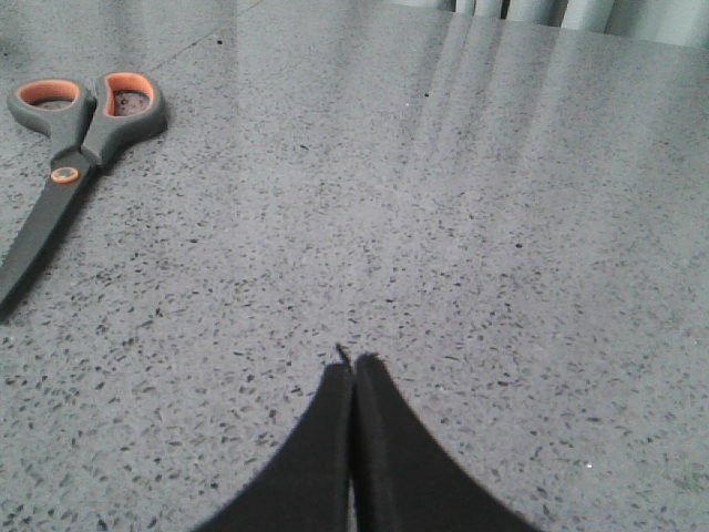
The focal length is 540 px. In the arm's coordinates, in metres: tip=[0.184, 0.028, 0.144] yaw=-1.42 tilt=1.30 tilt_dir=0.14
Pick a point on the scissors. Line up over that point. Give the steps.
Scissors: at (50, 110)
Where the gripper would land: (354, 504)
Offset right in the image ~ -0.154 m
Offset up in the image ~ 0.194 m
Image right, in the arm's axes = (cos(yaw), sin(yaw)) = (cos(-1.42), sin(-1.42)) = (0.150, -0.989)
Image up, in the arm's axes = (-sin(yaw), cos(yaw)) = (0.989, 0.150)
Move = offset right * image right + offset up * image up = -0.154 * (0.150, -0.989) + 0.194 * (0.989, 0.150) = (0.169, 0.181) m
Goal = tip + move = (0.184, 0.028) + (0.169, 0.181) = (0.353, 0.209) m
Distance to move = sqrt(0.169**2 + 0.181**2) = 0.248 m
Lined up before the move (within 0.02 m)? 0.248 >= 0.02, so no
